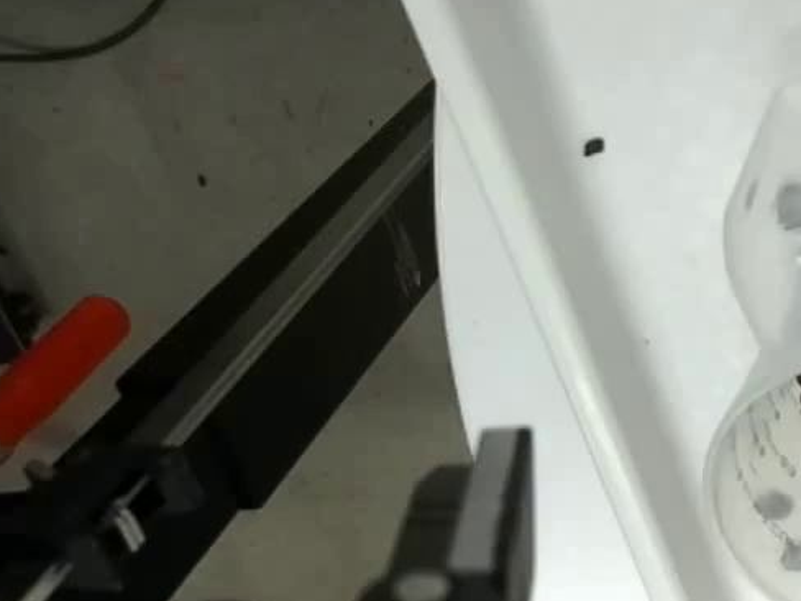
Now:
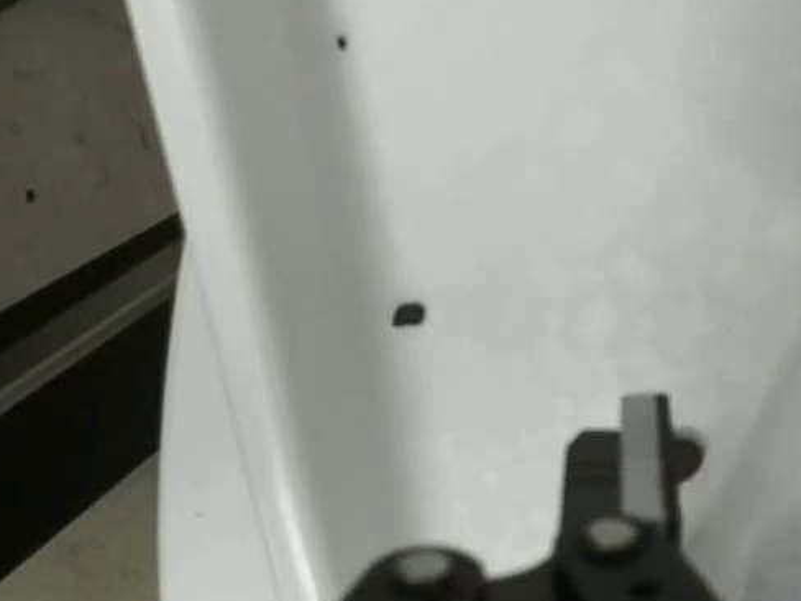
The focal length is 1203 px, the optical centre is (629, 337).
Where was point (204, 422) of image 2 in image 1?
[467, 257]
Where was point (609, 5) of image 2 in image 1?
out of view
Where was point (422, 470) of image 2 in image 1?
[620, 253]
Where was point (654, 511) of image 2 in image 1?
on the gripper
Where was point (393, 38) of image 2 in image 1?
out of view
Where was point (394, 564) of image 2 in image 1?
on the gripper
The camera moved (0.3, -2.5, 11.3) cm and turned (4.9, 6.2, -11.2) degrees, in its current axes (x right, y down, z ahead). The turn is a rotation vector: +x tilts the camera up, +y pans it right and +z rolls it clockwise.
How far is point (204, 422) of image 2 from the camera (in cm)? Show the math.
In image 1: (467, 257)
Lens distortion: small
With the camera's turn undone = (467, 257) rotated by (-4.9, -6.2, 11.2) degrees = (342, 316)
Disparity in x = 342 - 204 = 138 px
Pixels from centre = 342 - 629 = -287 px
Depth = (focal length * move right - pixels from centre * move ahead) / disparity = (1203 * 0.3 - (-287) * 11.3) / 138 = (360.9 - (-3243.1)) / 138 = 3604 / 138 = 26.1 cm
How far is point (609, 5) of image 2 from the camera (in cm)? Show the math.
In image 1: out of view, so can't triangulate
Depth by eye: about 19.0 cm
